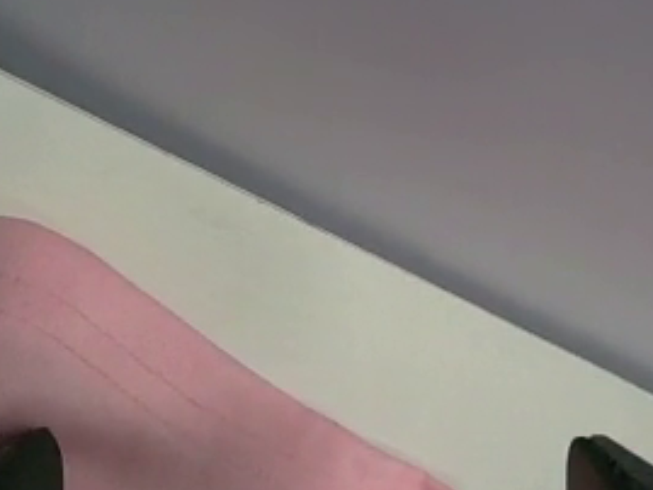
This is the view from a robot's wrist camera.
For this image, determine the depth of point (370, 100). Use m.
approx. 0.157 m
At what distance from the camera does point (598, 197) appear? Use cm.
approx. 18.4 cm
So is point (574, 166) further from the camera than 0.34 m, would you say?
no
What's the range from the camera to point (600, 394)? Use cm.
approx. 31.5 cm
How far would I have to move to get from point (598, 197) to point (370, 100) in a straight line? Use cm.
approx. 5.5 cm
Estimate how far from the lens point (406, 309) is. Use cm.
approx. 24.0 cm
